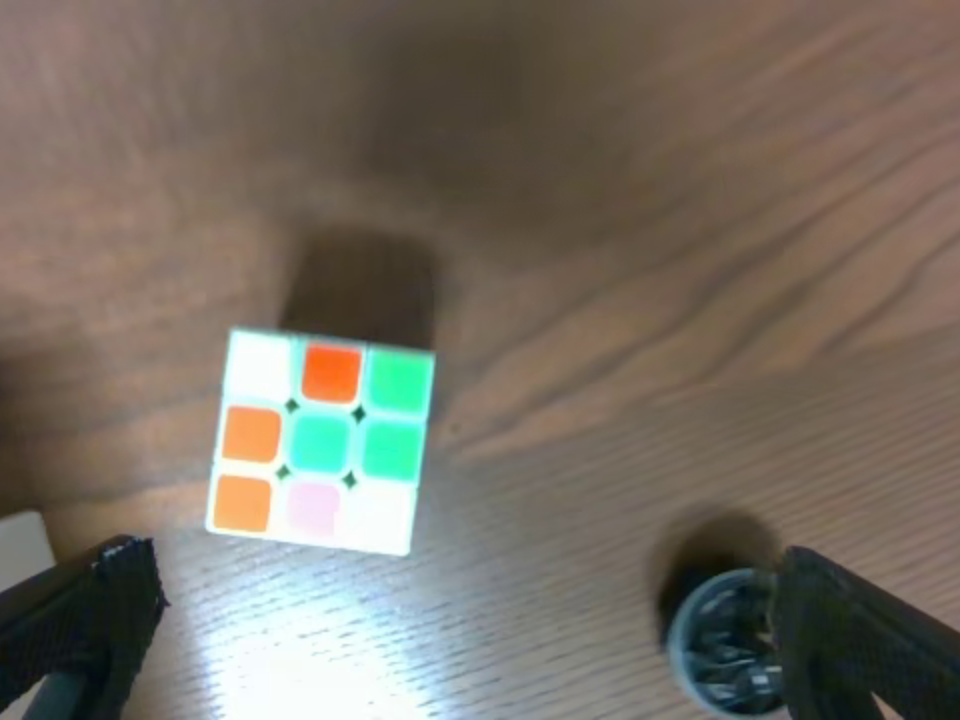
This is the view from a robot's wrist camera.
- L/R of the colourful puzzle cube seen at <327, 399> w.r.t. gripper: Left
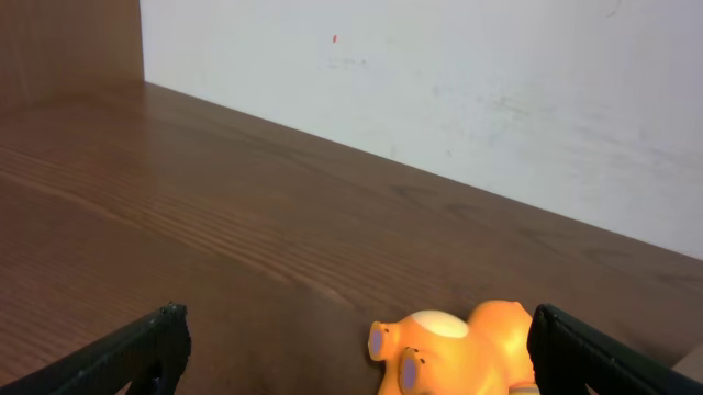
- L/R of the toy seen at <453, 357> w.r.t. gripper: Right
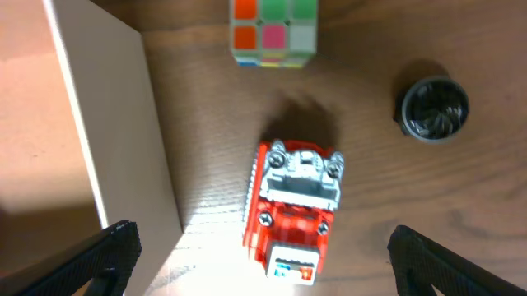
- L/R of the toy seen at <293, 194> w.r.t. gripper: Right
